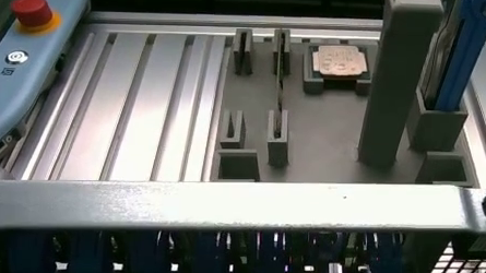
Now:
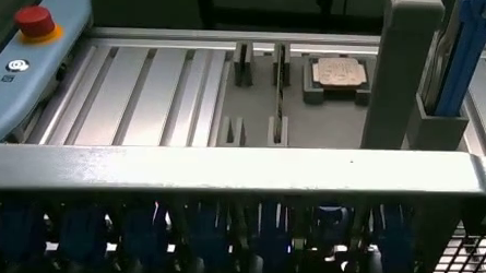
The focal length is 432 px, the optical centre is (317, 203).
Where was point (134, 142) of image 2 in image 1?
[135, 136]
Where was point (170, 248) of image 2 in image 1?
[174, 267]
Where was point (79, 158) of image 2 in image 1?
[85, 195]
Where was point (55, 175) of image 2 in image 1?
[63, 213]
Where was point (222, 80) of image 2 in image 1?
[222, 67]
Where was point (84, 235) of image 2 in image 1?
[92, 260]
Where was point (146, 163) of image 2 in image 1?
[149, 200]
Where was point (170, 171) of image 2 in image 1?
[172, 209]
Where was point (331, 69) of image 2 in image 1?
[331, 57]
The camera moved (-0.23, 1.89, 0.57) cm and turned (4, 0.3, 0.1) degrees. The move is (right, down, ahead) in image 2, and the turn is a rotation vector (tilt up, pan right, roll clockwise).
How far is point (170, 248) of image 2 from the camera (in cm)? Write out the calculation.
Match in image 1: (174, 267)
Lens distortion: small
With the camera's turn undone = (174, 267) rotated by (-4, -0.3, -0.1) degrees = (170, 299)
Disparity in y = 299 - 248 = 51 px
Pixels from centre = 299 - 203 = 96 px
Depth = (focal length * move down - pixels from centre * move ahead) / disparity = (432 * 1.89 - 96 * 0.57) / 51 = (816.48 - 54.72) / 51 = 761.76 / 51 = 14.9 cm
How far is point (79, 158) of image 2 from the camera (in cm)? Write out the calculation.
Match in image 1: (85, 195)
Lens distortion: small
With the camera's turn undone = (85, 195) rotated by (-4, -0.3, -0.1) degrees = (82, 226)
Disparity in y = 226 - 158 = 68 px
Pixels from centre = 226 - 203 = 23 px
Depth = (focal length * move down - pixels from centre * move ahead) / disparity = (432 * 1.89 - 23 * 0.57) / 68 = (816.48 - 13.11) / 68 = 803.37 / 68 = 11.8 cm
